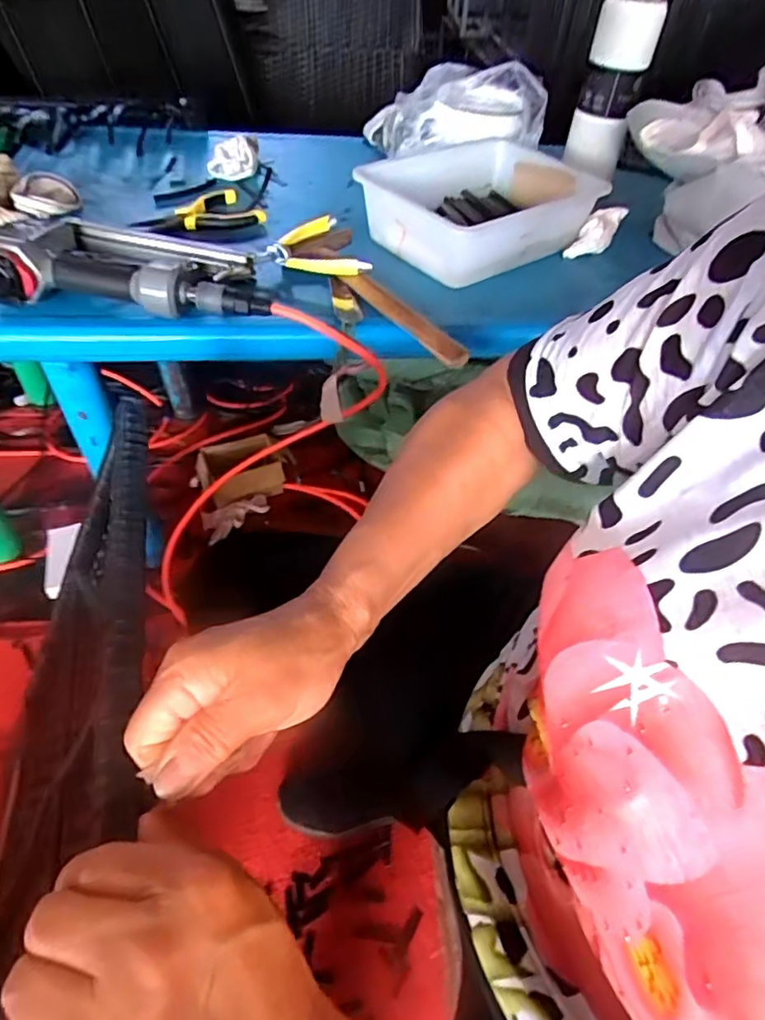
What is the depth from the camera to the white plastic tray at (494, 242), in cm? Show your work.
Edges: (368, 231), (610, 185)
Real size across the view ~ 31.7 cm
Size in pixels = sqrt((610 - 368)**2 + (231 - 185)**2) = 246 px
Focal length ~ 600 px
Depth = focal length * real size / size in pixels = 600 * 31.7 / 246 = 77.3 cm
